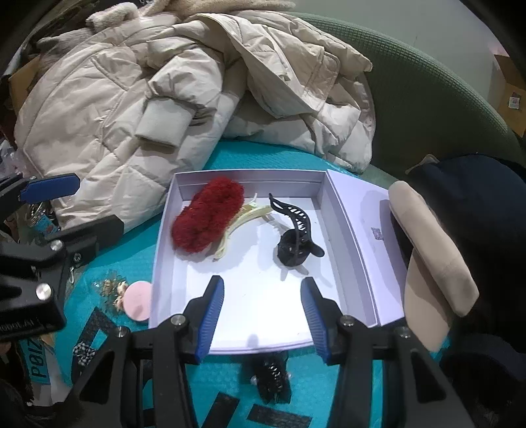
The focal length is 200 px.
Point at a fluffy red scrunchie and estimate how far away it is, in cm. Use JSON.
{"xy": [201, 223], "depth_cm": 22.3}
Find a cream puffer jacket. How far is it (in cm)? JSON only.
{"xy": [139, 104], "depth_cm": 23.2}
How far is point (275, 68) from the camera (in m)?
0.247
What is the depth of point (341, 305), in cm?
23.0
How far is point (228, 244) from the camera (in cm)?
26.9
